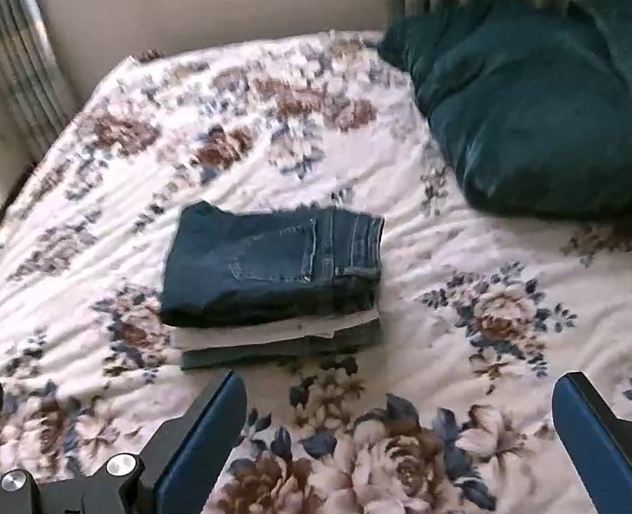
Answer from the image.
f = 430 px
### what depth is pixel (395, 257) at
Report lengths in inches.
27.7 inches

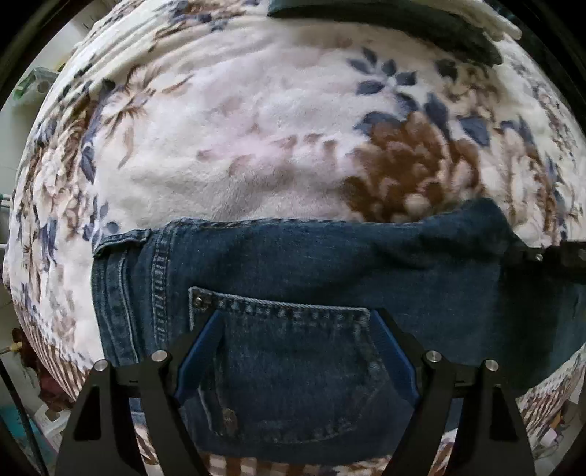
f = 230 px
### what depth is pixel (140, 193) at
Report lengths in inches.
5.6 inches

